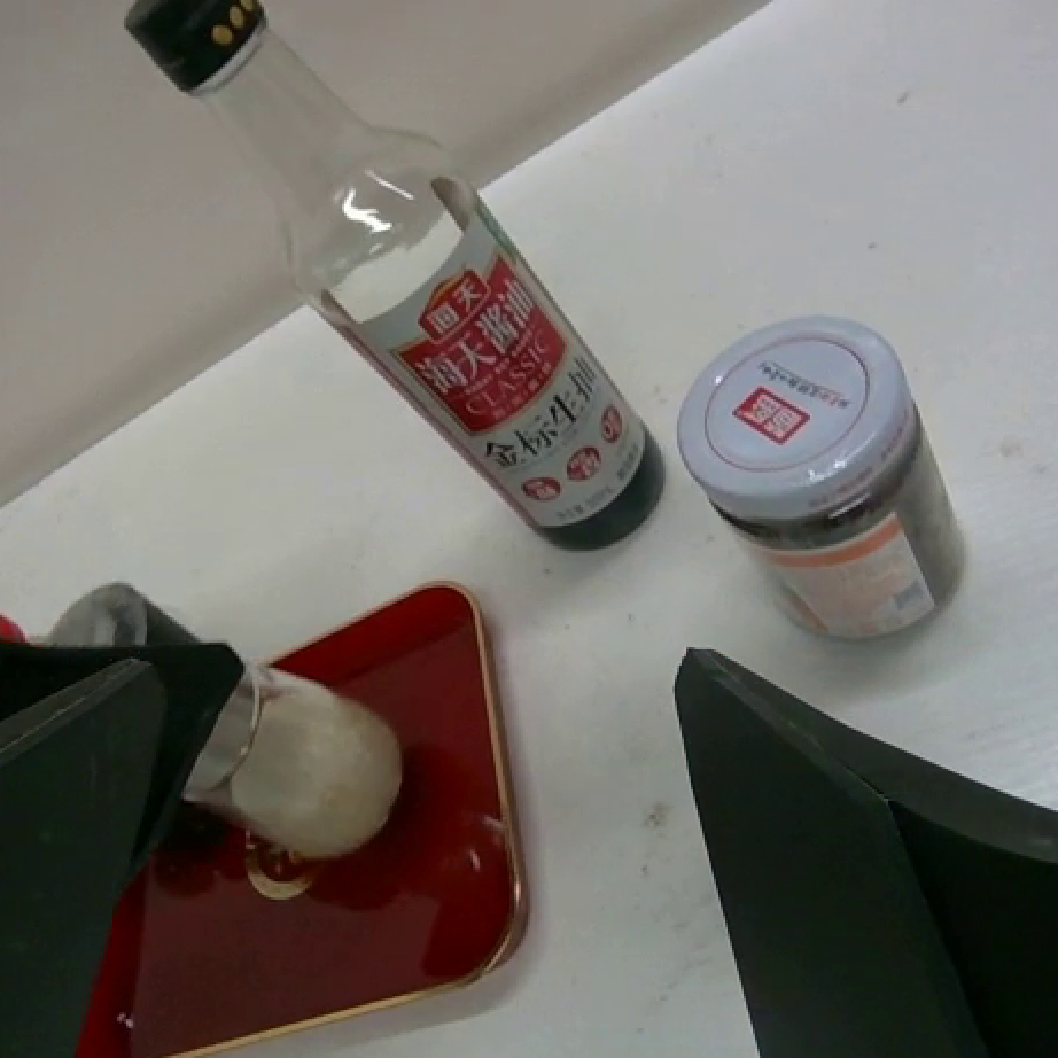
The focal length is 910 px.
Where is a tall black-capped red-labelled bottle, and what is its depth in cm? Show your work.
Position in the image: (400, 253)
Opposite edges: (325, 313), (476, 194)
Apparent size = √((476 - 325)² + (313 - 194)²) = 192 px
Actual size ≈ 6.0 cm
Depth = focal length × actual size / apparent size = 910 × 6.0 / 192 = 28.4 cm
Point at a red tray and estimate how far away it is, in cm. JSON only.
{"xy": [242, 942], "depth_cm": 38.8}
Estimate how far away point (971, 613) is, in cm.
28.5
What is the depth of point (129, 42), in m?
0.523
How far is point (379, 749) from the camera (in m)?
0.358
